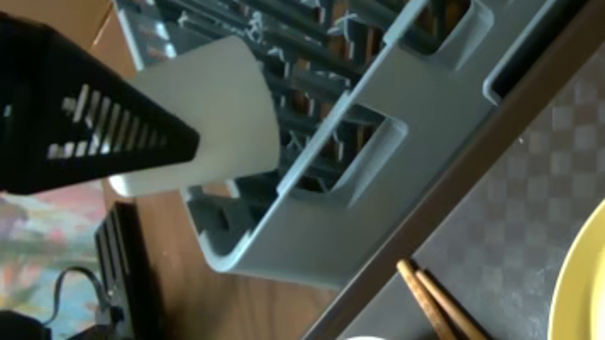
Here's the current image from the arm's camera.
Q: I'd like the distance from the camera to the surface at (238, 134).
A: Roughly 293 mm.
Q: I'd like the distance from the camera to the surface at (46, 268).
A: Roughly 1147 mm.
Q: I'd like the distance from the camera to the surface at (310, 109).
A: Roughly 438 mm.
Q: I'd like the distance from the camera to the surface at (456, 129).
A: Roughly 295 mm.
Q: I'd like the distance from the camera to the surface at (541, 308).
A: Roughly 262 mm.
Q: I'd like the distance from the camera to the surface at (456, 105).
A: Roughly 284 mm.
